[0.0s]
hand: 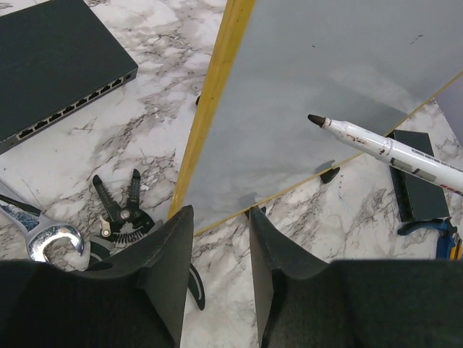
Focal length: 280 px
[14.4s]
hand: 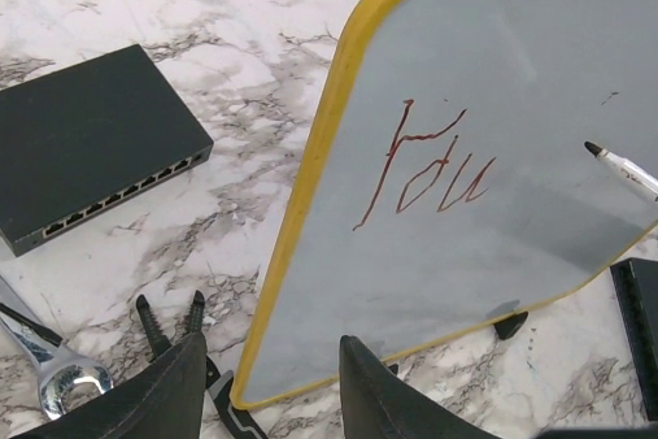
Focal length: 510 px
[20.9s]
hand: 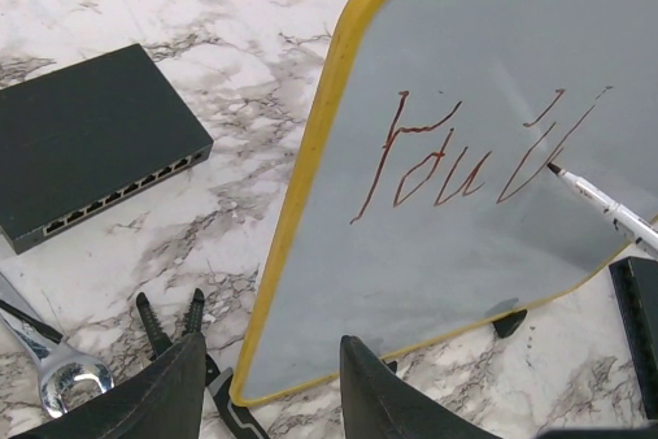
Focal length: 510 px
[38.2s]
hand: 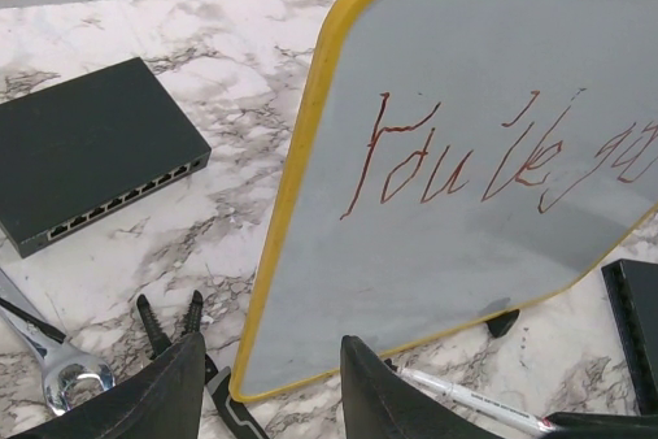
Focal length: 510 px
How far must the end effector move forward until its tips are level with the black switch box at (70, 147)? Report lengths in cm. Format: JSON {"estimate_cm": 22.4}
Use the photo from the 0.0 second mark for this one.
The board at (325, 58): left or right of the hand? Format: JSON {"estimate": "right"}
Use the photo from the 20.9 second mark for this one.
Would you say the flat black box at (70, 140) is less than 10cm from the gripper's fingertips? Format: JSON {"estimate": false}
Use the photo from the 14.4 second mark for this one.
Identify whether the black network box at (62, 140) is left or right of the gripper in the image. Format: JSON {"estimate": "left"}
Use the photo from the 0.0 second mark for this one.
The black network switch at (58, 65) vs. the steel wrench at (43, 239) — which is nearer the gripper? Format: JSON {"estimate": "steel wrench"}
